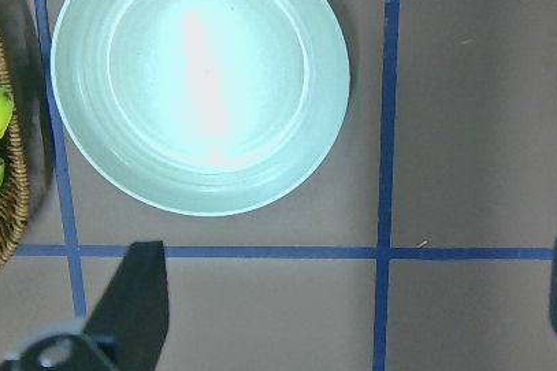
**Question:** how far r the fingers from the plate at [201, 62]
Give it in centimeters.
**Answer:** 29.6 centimetres

